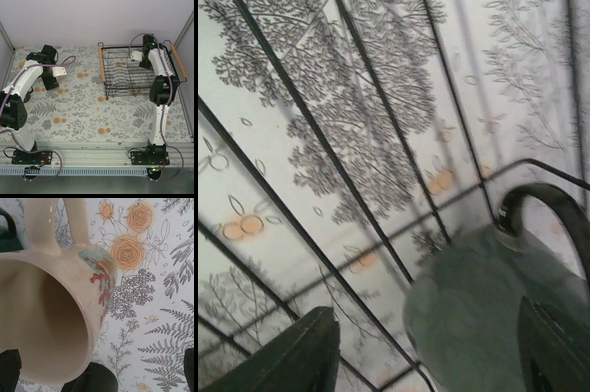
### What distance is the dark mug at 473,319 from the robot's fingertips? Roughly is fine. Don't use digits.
five centimetres

